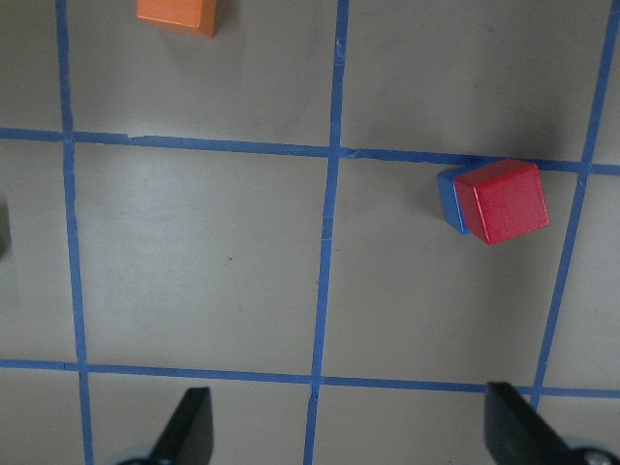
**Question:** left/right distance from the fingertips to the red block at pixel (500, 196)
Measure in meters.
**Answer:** About 0.127 m right, I think.

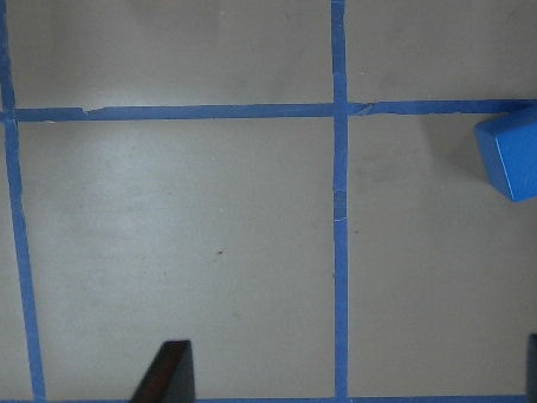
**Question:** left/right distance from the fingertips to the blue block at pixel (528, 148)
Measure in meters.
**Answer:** About 0.125 m right, I think.

